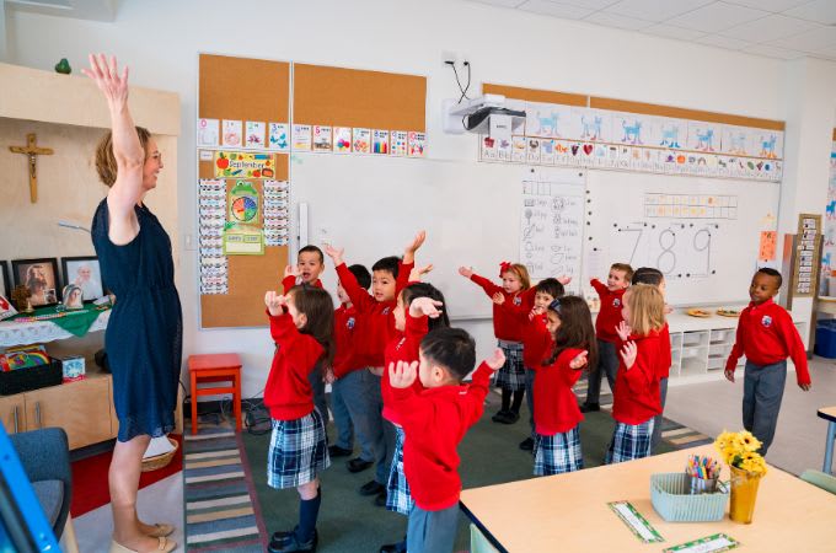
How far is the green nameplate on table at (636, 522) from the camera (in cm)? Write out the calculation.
Edge pixels: (616, 501), (655, 543)
True size ≈ 14.7 cm
Size in pixels = √((655 − 616)² + (543 − 501)²) = 57 px
Focal length ≈ 570 px
Depth = focal length × true size ÷ size in pixels = 570 × 14.7 ÷ 57 = 147.0 cm
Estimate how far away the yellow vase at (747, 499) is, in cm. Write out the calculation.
Edge pixels: (746, 470), (735, 522)
True size ≈ 13.9 cm
Size in pixels = √((746 − 735)² + (522 − 470)²) = 53 px
Depth = focal length × true size ÷ size in pixels = 570 × 13.9 ÷ 53 = 149.5 cm
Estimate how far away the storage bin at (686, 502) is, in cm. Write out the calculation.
Edge pixels: (650, 497), (728, 497)
True size ≈ 20.7 cm
Size in pixels = 728 − 650 = 78 px
Depth = focal length × true size ÷ size in pixels = 570 × 20.7 ÷ 78 = 151.3 cm
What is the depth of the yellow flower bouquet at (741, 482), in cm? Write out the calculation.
Edge pixels: (731, 431), (750, 523)
True size ≈ 24.8 cm
Size in pixels = √((750 − 731)² + (523 − 431)²) = 94 px
Depth = focal length × true size ÷ size in pixels = 570 × 24.8 ÷ 94 = 150.4 cm
